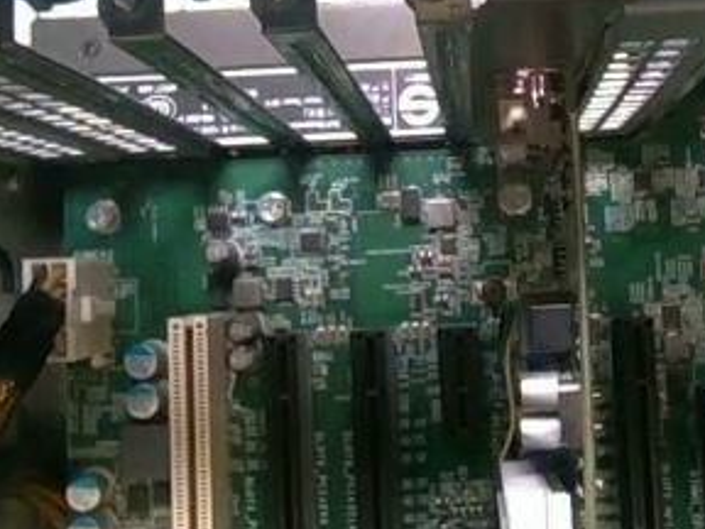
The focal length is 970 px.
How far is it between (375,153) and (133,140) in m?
0.057

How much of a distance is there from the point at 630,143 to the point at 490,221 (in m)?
0.039

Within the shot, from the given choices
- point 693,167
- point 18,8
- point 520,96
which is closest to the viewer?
point 18,8

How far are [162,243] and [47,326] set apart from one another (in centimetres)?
5.3

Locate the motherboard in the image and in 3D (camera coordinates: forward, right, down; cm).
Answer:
(346,285), at (23.5, -0.1, 0.5)

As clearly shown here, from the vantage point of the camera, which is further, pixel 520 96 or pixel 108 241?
pixel 108 241

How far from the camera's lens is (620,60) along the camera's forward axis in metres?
0.147

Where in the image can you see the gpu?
(547, 417)

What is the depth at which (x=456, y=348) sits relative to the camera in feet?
0.745

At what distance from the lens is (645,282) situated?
0.737 feet

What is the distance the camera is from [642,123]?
20.8cm

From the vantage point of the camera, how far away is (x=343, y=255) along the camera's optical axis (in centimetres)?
23.5

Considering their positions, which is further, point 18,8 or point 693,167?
point 693,167

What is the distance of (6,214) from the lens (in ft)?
0.769

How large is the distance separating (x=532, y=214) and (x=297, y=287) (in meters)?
0.059

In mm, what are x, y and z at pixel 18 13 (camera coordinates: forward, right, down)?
(134, -45, -34)

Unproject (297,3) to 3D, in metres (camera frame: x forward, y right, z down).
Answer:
(0.127, -0.007, -0.035)

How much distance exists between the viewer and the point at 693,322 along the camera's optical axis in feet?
0.731

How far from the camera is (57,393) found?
9.68 inches
